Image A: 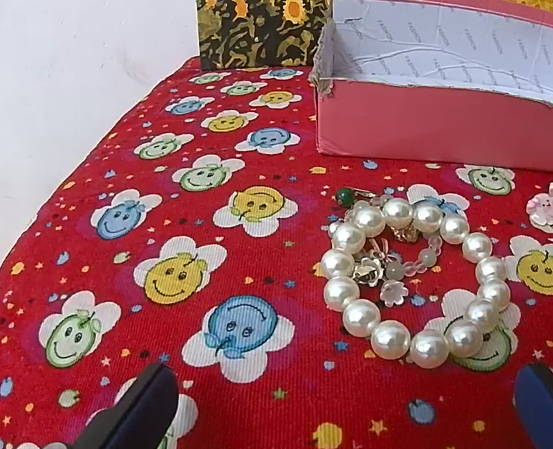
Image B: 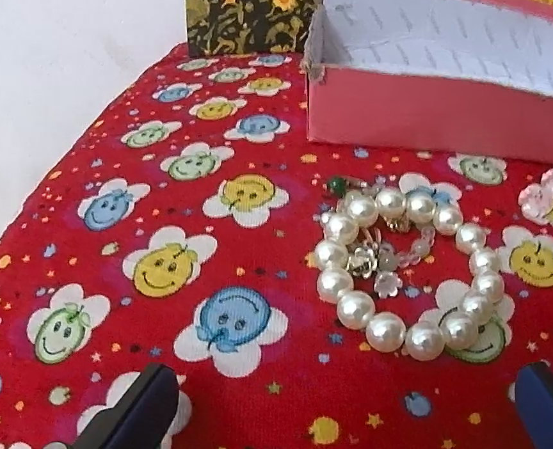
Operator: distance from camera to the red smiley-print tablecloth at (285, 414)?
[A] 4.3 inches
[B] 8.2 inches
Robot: [A] 4.3 inches
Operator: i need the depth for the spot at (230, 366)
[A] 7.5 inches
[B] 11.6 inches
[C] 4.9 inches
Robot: [C] 4.9 inches
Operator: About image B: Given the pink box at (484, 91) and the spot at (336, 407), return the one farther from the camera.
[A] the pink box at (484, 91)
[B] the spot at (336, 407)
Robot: [A] the pink box at (484, 91)
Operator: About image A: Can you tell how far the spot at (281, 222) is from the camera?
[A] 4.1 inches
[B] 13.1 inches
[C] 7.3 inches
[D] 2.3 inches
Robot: [C] 7.3 inches
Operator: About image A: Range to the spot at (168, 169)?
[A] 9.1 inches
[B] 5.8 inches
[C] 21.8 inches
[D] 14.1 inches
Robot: [A] 9.1 inches
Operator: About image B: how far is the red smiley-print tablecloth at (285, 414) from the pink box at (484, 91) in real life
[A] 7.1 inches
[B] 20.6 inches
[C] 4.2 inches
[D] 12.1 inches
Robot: [A] 7.1 inches
